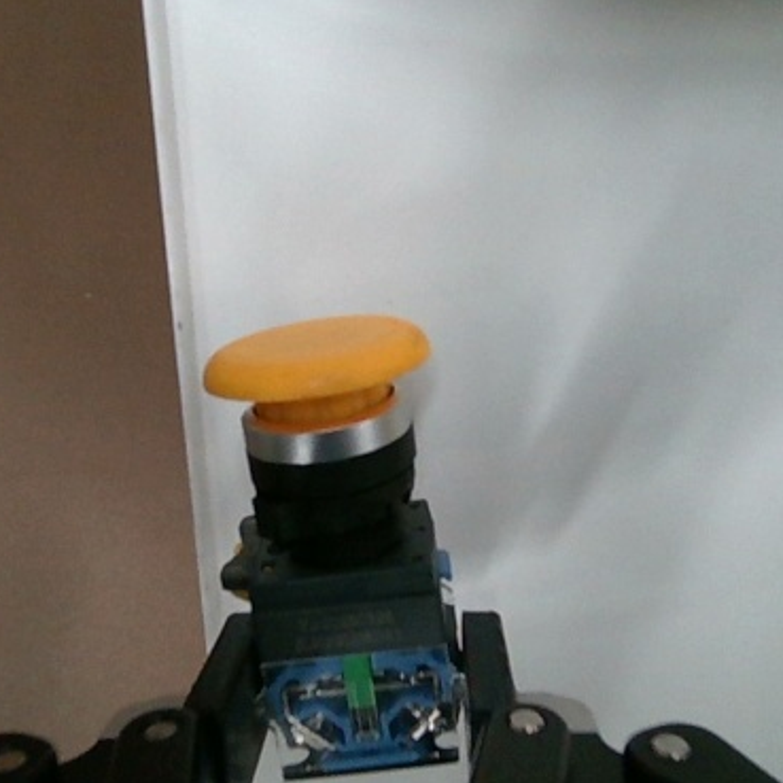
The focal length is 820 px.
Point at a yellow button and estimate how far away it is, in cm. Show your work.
Pixel: (315, 374)
Edge pixels: (208, 392), (427, 355)
Apparent size = sqrt((427 - 208)^2 + (392 - 355)^2) = 222 px
Real size: about 4.1 cm
Distance from the camera = focal length * real size / apparent size = 820 * 4.1 / 222 = 15.1 cm
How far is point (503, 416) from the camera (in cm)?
19.7
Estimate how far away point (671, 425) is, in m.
0.197
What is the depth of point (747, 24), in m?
0.174
